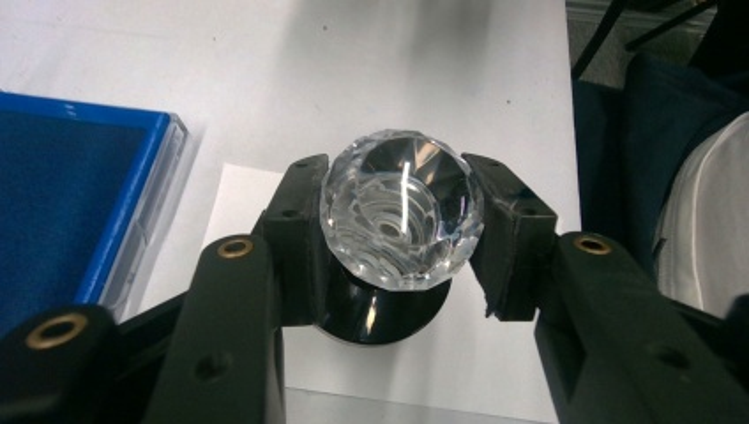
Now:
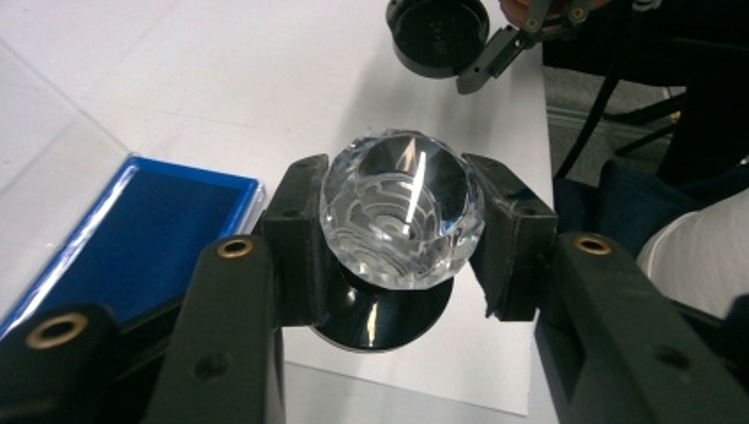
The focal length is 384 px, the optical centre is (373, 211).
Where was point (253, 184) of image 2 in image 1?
[164, 119]
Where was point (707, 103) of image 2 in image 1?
out of view
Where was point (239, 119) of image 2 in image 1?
[146, 27]
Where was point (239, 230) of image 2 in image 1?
[148, 186]
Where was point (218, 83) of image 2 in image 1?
out of view
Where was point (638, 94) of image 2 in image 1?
out of view
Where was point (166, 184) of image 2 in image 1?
[41, 128]
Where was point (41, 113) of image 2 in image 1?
out of view
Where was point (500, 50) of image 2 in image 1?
moved
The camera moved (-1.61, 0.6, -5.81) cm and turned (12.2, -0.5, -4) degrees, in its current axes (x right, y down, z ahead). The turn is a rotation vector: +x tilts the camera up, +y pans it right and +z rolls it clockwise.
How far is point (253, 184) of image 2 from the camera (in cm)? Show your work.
Same point in image 1: (164, 119)
Lens distortion: small
Corrected for the turn = (164, 119) rotated by (-12.2, 0.5, 4) degrees = (179, 189)
Disparity in x = 179 − 253 = -74 px
Pixels from centre = 179 − 373 = -194 px
Depth = (focal length × move right − pixels from centre × move ahead) / disparity = (384 × (-1.61) − (-194) × (-5.81)) / (-74) = (-618.24 − 1127.14) / (-74) = -1745.38 / (-74) = 23.6 cm
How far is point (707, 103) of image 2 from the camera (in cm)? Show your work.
Same point in image 1: out of view, so can't triangulate
Depth ≈ 36.8 cm
